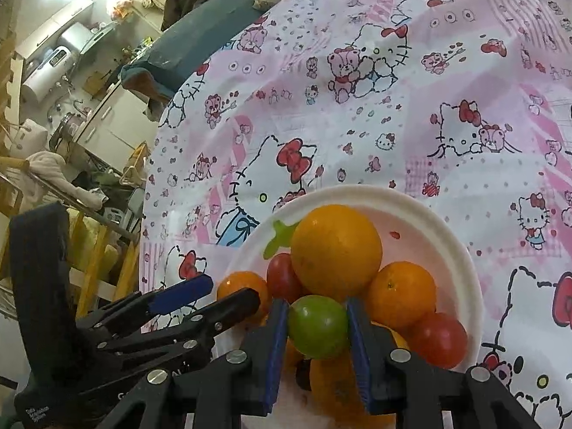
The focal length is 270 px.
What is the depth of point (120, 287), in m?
1.175
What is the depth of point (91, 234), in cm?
129.0
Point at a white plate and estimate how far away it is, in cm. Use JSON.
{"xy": [413, 235], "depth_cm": 17.0}
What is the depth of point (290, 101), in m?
0.284
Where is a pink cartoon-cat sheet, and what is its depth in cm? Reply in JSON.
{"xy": [514, 102], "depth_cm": 16.3}
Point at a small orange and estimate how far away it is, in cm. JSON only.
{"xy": [401, 294], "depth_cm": 14.0}
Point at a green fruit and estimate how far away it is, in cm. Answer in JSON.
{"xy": [317, 321], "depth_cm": 11.2}
